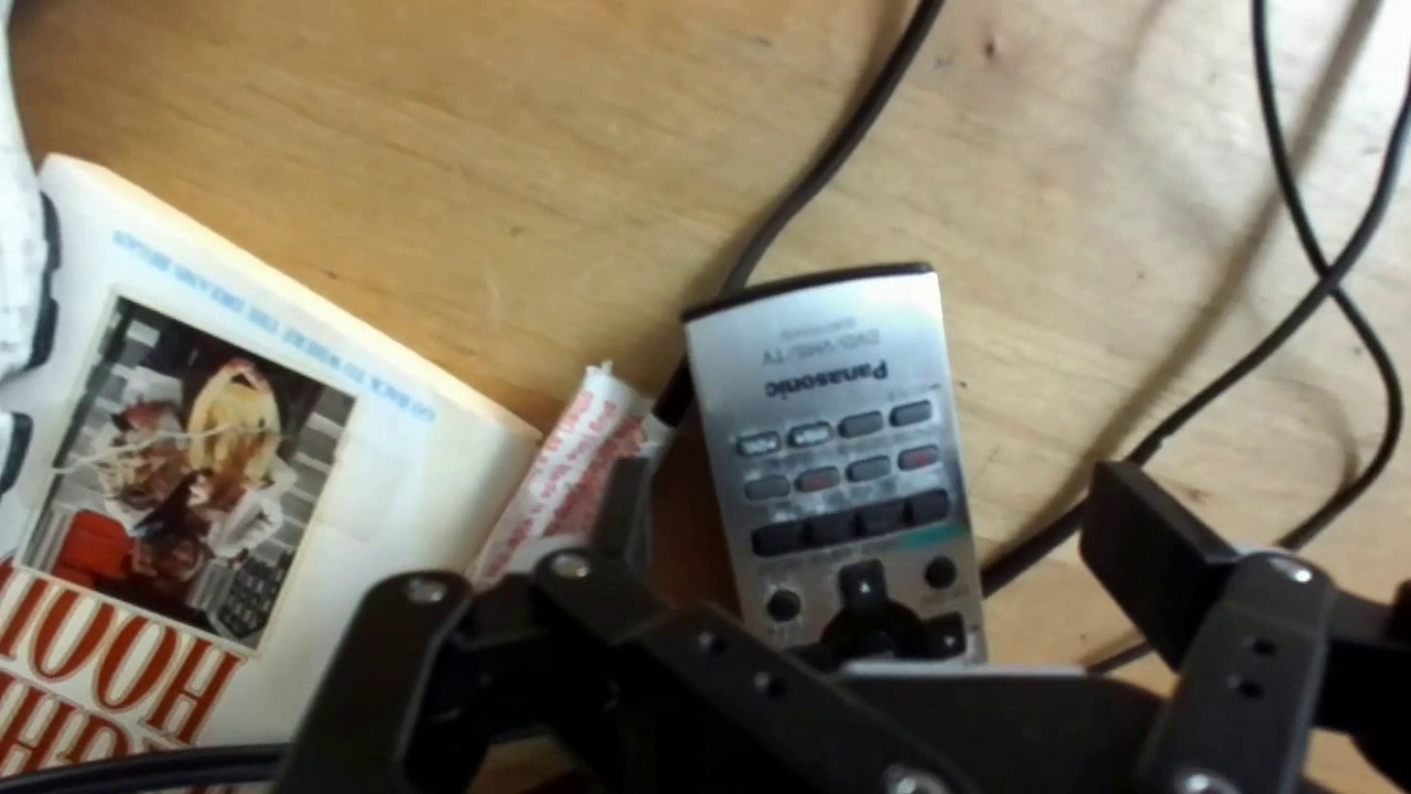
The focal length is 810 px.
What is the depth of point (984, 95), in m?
0.179
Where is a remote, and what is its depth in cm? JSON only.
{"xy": [844, 452], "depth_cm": 15.9}
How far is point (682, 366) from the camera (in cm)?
17.1
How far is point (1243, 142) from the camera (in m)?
0.186
